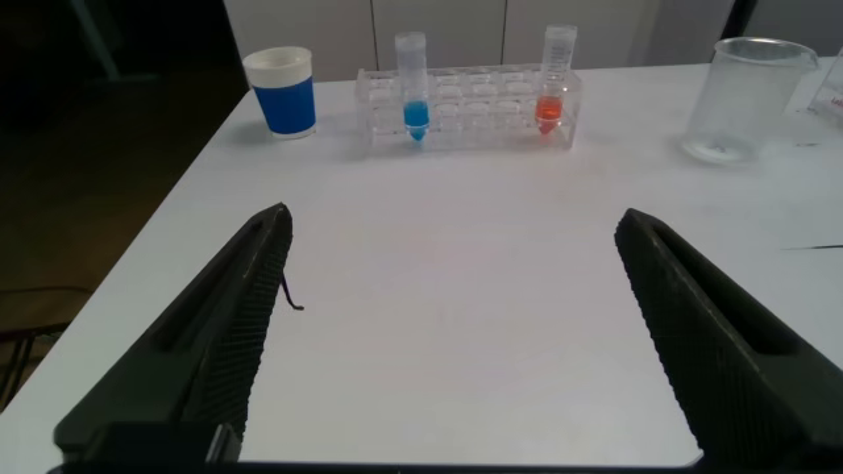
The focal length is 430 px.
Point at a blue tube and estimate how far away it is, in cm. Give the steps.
Position in the image: (414, 91)
Edges: (409, 32), (417, 142)
Span in pixels = √((417 - 409)² + (142 - 32)²) = 110 px
Real span ≈ 11.3 cm
Depth = focal length · real span / span in pixels = 430 · 11.3 / 110 = 44.2 cm
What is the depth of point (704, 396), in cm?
8.0
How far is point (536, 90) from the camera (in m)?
0.461
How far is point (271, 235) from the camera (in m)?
0.099
